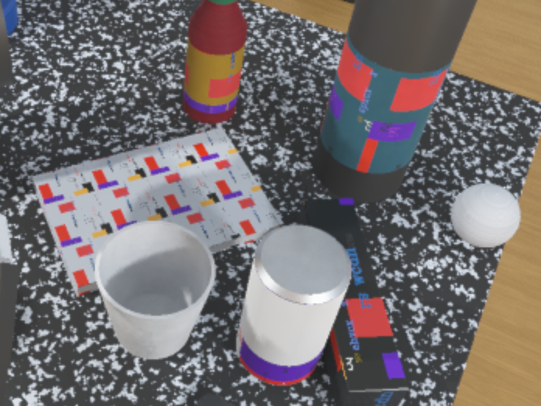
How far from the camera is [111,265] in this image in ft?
1.84

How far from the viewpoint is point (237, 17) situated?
27.02 inches

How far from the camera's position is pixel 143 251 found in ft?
1.91

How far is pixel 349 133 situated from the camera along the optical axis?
26.28 inches

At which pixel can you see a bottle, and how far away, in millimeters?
(406, 28), 576 millimeters

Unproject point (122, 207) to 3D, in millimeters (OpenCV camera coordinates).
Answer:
(-132, 4, 658)

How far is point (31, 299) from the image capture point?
1.962 ft

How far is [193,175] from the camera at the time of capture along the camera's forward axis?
27.40 inches

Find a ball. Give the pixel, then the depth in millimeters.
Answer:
(485, 215), 666 millimeters

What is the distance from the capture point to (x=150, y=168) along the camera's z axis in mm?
693

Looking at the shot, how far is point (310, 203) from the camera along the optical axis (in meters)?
0.66

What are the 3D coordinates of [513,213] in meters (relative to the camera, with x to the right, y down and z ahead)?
(0.205, 0.009, 0.671)

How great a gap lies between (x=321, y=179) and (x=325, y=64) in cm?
17.9
